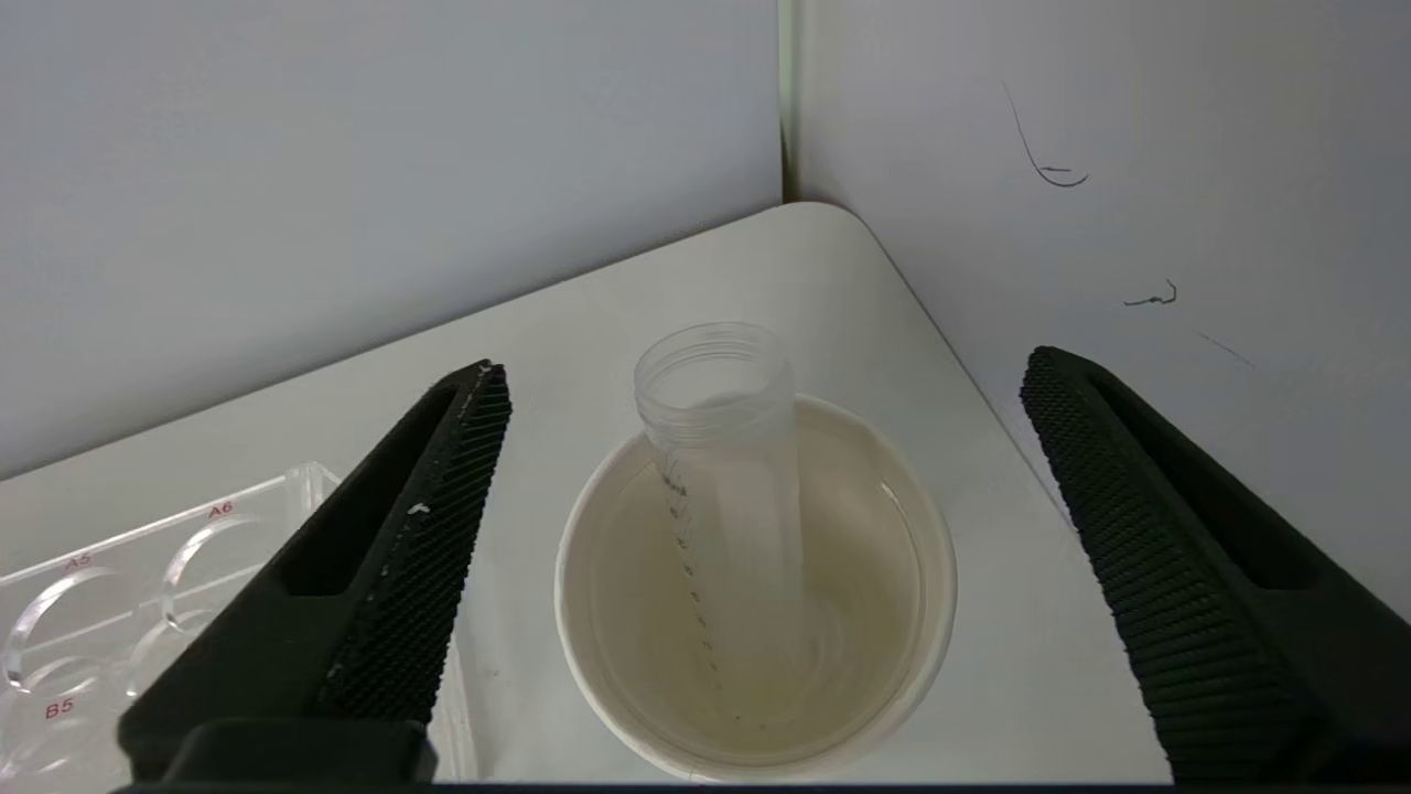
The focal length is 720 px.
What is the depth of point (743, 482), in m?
0.15
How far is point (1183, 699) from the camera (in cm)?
8.5
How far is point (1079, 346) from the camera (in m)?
0.19
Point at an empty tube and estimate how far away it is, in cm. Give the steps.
Pixel: (724, 485)
Endpoints: (674, 538), (799, 507)
Apparent span = √((799 - 674)² + (538 - 507)²) = 129 px
Real span ≈ 2.7 cm
Depth = focal length · real span / apparent span = 720 · 2.7 / 129 = 15.1 cm
